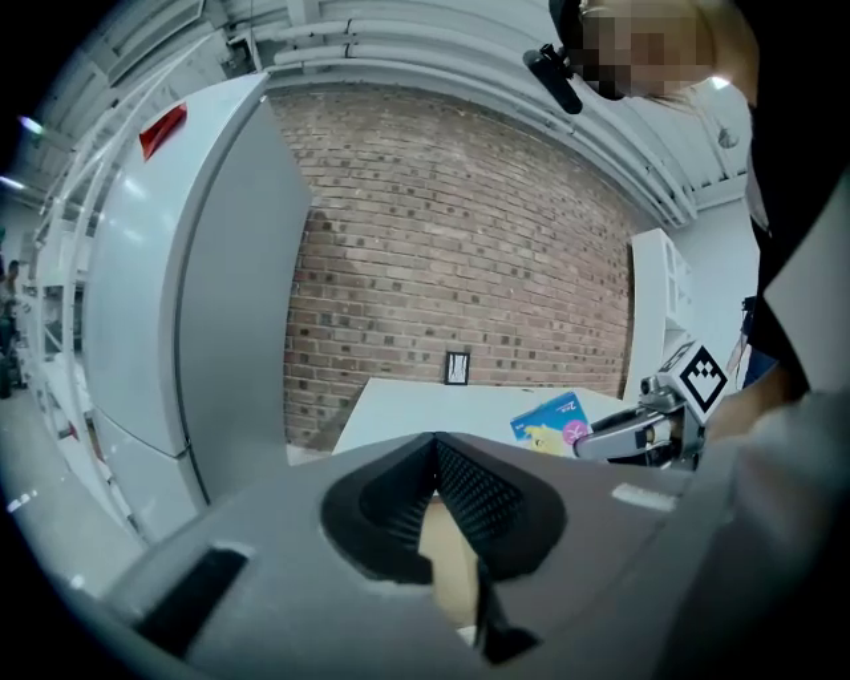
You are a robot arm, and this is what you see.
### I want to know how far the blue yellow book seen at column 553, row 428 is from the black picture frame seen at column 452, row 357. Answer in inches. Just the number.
26.8

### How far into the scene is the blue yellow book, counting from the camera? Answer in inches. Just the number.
7.9

